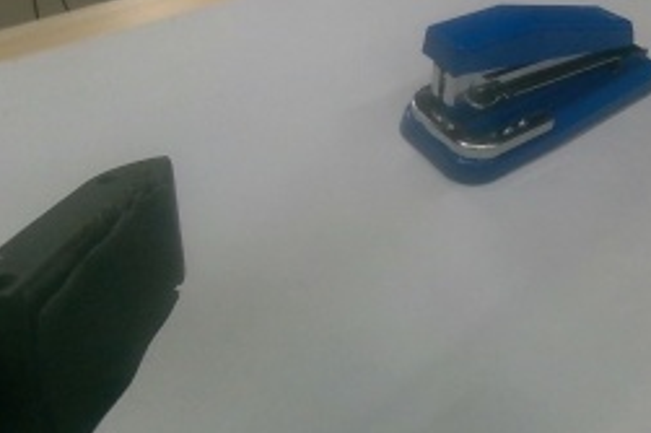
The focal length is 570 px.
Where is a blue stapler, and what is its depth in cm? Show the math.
Pixel: (543, 68)
Edge pixels: (404, 136), (614, 16)
Size in pixels = √((614 − 404)² + (136 − 16)²) = 242 px
Real size ≈ 11.6 cm
Depth = focal length × real size / size in pixels = 570 × 11.6 / 242 = 27.3 cm
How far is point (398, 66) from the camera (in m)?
0.310
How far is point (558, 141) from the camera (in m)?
0.253
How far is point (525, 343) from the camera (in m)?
0.182
